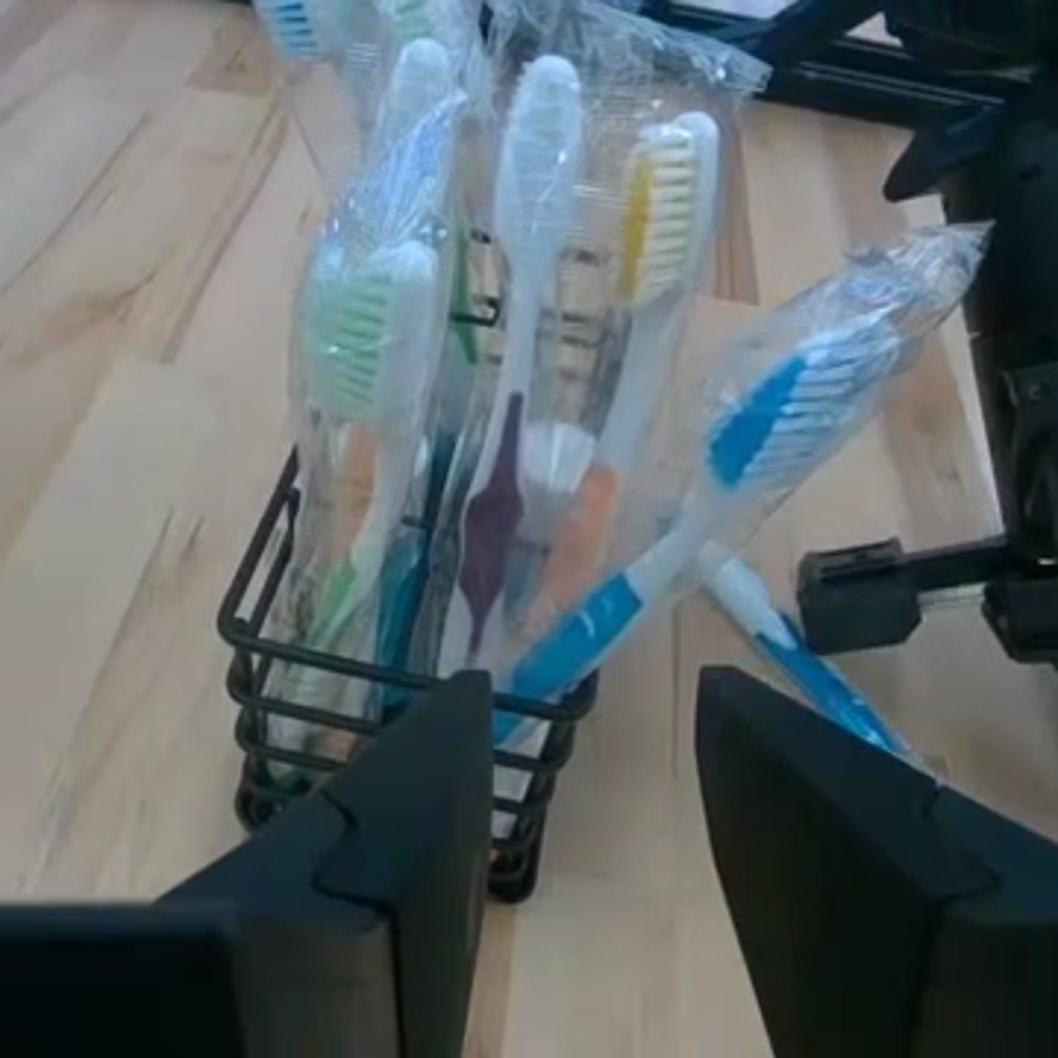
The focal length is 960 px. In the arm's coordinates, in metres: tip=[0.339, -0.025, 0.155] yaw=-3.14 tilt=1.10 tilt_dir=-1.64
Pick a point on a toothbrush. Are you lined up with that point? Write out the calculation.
Toothbrush: at (671, 180)
Where the gripper would land if it went straight down: below the image
Gap right in the image ≈ 0.010 m
Gap up in the image ≈ 0.081 m
Image right, in the arm's axes = (cos(yaw), sin(yaw)) = (cos(-3.14), sin(-3.14)) = (-1.000, -0.002)
Image up, in the arm's axes = (-sin(yaw), cos(yaw)) = (0.002, -1.000)
Move = gap right * image right + gap up * image up = 0.010 * (-1.000, -0.002) + 0.081 * (0.002, -1.000) = (-0.010, -0.081) m
New position = tip + move = (0.339, -0.025) + (-0.010, -0.081) = (0.329, -0.106) m
Length of the move = sqrt((-0.010)^2 + (-0.081)^2) = 0.082 m
Lined up (within 0.02 m)? 0.082 >= 0.02, so no
